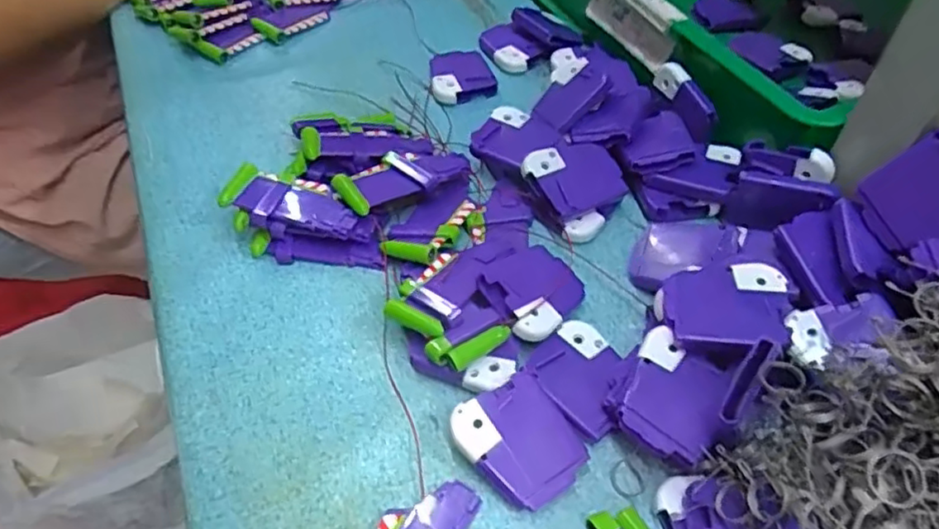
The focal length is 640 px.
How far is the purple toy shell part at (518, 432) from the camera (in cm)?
32.3
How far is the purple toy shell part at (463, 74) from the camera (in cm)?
53.3
